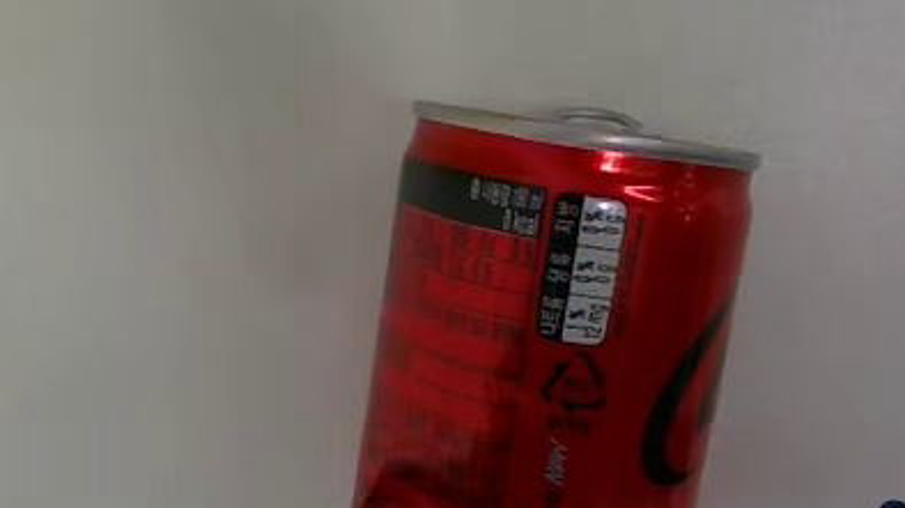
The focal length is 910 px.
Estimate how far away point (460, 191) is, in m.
0.12
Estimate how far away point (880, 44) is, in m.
0.15
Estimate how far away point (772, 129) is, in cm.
15.9
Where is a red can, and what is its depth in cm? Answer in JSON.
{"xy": [540, 460], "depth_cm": 12.0}
